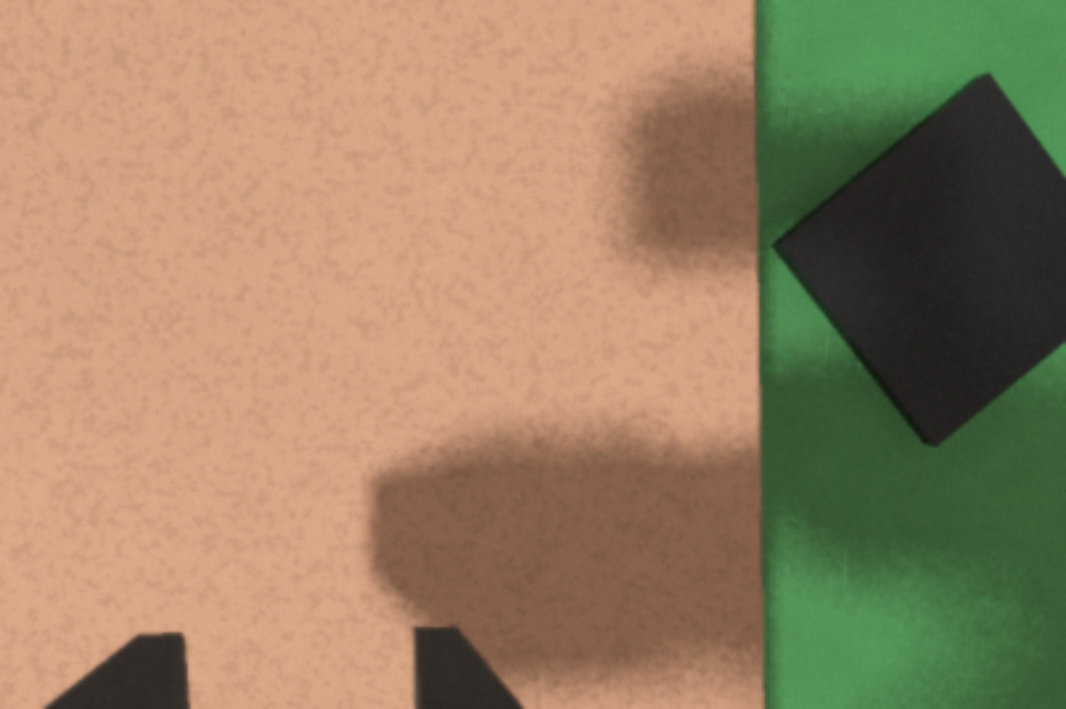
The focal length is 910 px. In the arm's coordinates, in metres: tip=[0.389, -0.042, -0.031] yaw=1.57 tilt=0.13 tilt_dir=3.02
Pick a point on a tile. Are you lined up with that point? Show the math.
Tile: at (956, 260)
Where the gripper would land: (326, 543)
Offset right in the picture ≈ 0.167 m
Offset up in the picture ≈ 0.050 m
Picture right, in the arm's axes = (cos(yaw), sin(yaw)) = (cos(1.57), sin(1.57)) = (0.001, 1.000)
Picture up, in the arm's axes = (-sin(yaw), cos(yaw)) = (-1.000, 0.001)
Move = offset right × picture right + offset up × picture up = 0.167 × (0.001, 1.000) + 0.050 × (-1.000, 0.001) = (-0.050, 0.167) m
Goal = tip + move = (0.389, -0.042) + (-0.050, 0.167) = (0.339, 0.125) m
Distance to move = √((-0.050)² + 0.167²) = 0.174 m
Lined up (within 0.02 m)? 0.174 ≥ 0.02, so no
